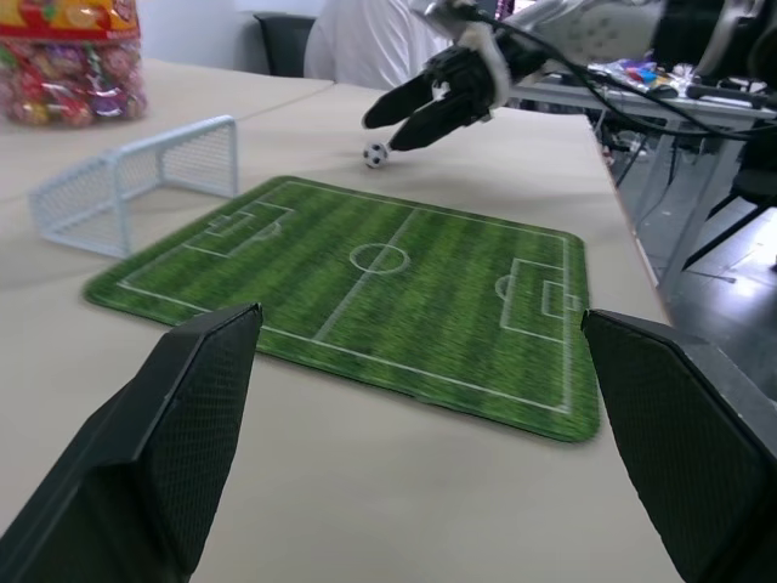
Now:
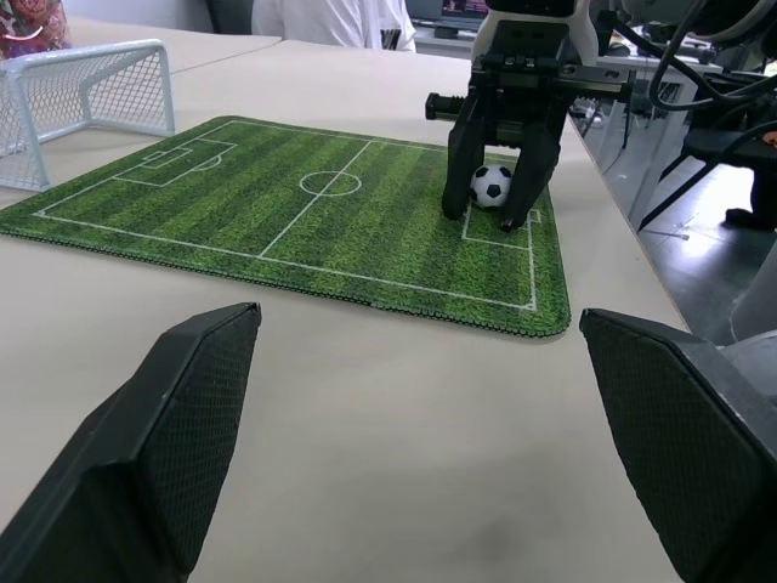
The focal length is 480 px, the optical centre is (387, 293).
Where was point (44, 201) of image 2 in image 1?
[125, 269]
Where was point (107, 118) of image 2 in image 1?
[178, 178]
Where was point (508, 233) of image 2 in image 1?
[544, 323]
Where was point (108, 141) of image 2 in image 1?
[179, 202]
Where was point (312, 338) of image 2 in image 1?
[361, 432]
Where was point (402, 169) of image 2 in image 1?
[446, 243]
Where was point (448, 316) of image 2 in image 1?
[485, 415]
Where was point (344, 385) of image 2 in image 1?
[388, 485]
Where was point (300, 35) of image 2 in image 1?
[351, 76]
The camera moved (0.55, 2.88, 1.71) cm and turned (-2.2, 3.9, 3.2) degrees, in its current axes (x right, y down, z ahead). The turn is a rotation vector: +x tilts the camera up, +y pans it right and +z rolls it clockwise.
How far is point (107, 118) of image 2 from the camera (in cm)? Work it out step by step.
Match in image 1: (178, 178)
Lens distortion: small
With the camera's turn undone = (178, 178) rotated by (2.2, -3.9, -3.2) degrees = (129, 167)
Shift in y = 167 - 118 = 49 px
Pixels from centre = 167 - 293 = -126 px
Depth = (focal length * move down - pixels from centre * move ahead) / shift = (480 * 2.88 - (-126) * 1.71) / 49 = (1382.4 - (-215.46)) / 49 = 1597.86 / 49 = 32.6 cm
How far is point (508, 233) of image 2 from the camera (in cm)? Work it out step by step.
Match in image 1: (544, 323)
Lens distortion: small
With the camera's turn undone = (544, 323) rotated by (2.2, -3.9, -3.2) degrees = (509, 296)
Shift in y = 296 - 233 = 63 px
Pixels from centre = 296 - 293 = 3 px
Depth = (focal length * move down - pixels from centre * move ahead) / shift = (480 * 2.88 - 3 * 1.71) / 63 = (1382.4 - 5.13) / 63 = 1377.27 / 63 = 21.9 cm
